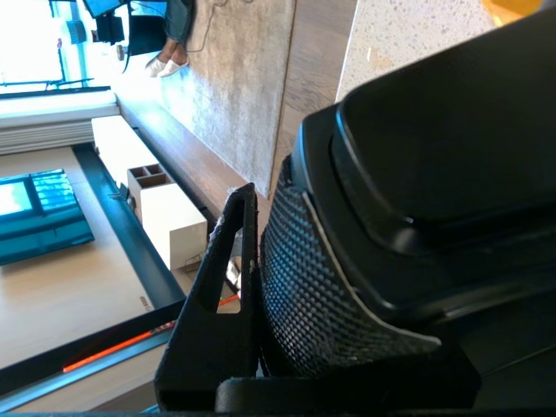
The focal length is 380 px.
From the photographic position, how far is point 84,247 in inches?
116.29

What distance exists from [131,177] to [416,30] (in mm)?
3111

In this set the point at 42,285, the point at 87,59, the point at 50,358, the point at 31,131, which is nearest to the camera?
the point at 50,358

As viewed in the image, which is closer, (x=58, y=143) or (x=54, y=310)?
(x=54, y=310)

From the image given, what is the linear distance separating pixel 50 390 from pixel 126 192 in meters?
1.786

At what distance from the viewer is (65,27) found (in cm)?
439.8

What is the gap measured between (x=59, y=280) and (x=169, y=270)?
79.2 cm

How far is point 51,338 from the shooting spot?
2.256 m

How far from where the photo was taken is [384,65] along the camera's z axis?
383 mm

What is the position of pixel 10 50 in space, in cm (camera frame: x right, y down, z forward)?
(-297.9, -176.3, 400.9)

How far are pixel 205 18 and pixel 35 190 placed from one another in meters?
2.291

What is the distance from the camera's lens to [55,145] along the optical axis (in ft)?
13.573

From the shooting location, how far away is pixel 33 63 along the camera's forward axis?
13.906ft

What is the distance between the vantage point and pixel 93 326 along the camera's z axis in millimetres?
2369

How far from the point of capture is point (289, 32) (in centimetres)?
171.8

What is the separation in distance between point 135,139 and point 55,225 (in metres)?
1.166

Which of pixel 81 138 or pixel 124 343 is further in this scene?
pixel 81 138

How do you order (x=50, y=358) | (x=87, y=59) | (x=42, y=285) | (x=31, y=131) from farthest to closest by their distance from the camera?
1. (x=87, y=59)
2. (x=31, y=131)
3. (x=42, y=285)
4. (x=50, y=358)

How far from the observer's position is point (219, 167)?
8.718ft

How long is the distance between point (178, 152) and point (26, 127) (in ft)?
6.587

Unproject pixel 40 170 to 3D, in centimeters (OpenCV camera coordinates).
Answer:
(-238.3, -38.0, 362.2)

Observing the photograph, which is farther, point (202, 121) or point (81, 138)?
point (81, 138)

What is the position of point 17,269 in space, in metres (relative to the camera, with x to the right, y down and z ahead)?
(-1.925, 0.452, 2.650)
